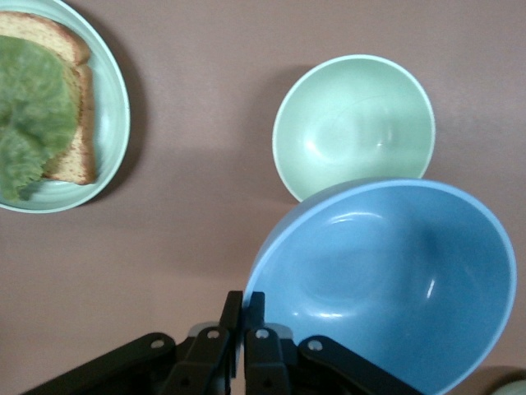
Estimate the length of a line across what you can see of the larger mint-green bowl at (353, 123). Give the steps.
Actual size ≈ 13.2 cm
Edge pixels: (272, 138), (431, 107)
Size in pixels = √((431 - 272)² + (138 - 107)²) = 162 px
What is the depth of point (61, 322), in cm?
37.3
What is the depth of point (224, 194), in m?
0.333
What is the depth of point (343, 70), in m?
0.267
